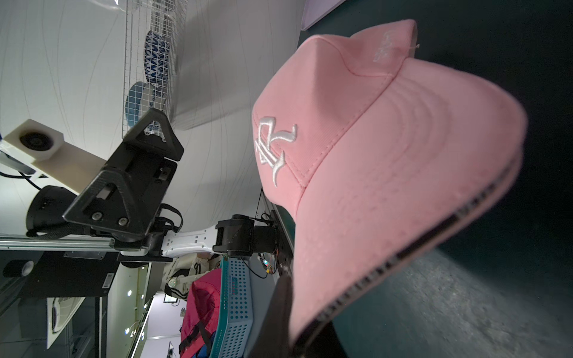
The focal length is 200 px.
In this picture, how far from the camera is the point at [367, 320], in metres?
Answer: Around 0.223 m.
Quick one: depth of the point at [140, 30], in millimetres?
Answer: The point at [140, 30] sits about 474 mm away.
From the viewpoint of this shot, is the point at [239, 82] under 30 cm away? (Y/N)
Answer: N
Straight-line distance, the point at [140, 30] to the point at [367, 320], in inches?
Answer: Estimated: 27.3 in.
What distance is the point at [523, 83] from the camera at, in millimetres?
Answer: The point at [523, 83] sits about 137 mm away.
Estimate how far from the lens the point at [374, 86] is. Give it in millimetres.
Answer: Its depth is about 103 mm.
